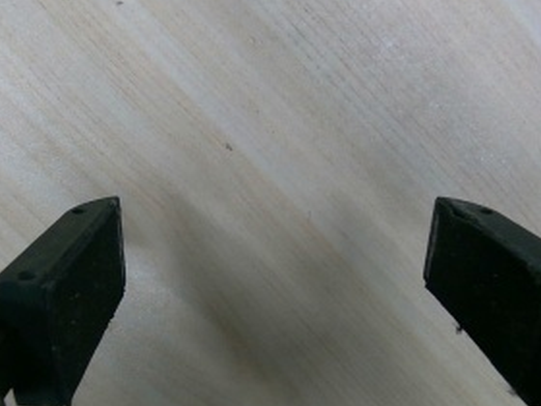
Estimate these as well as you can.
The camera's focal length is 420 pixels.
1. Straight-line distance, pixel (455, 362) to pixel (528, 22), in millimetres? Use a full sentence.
Pixel (455, 362) and pixel (528, 22) are 103 mm apart.
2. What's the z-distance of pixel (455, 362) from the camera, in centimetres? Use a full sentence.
Pixel (455, 362) sits 13.6 cm from the camera.
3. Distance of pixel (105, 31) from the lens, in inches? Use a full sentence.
Measured from the camera, pixel (105, 31) is 4.3 in away.
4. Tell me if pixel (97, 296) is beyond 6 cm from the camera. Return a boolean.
true
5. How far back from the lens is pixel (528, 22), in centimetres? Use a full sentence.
The camera is separated from pixel (528, 22) by 12.3 cm.
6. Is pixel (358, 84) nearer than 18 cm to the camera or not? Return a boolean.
true
